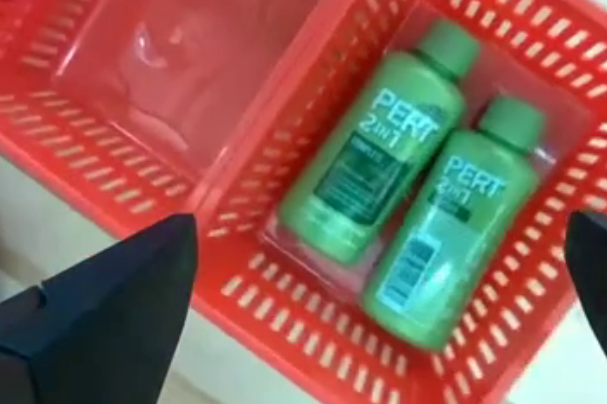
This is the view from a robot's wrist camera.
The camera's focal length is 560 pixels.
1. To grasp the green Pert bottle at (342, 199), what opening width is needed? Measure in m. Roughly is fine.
0.03m
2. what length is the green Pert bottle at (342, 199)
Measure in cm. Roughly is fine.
10cm
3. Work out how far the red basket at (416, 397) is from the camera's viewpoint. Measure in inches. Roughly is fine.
8in
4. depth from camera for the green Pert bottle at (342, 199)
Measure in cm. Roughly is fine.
21cm
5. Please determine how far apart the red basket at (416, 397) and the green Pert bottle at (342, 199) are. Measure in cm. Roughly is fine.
8cm
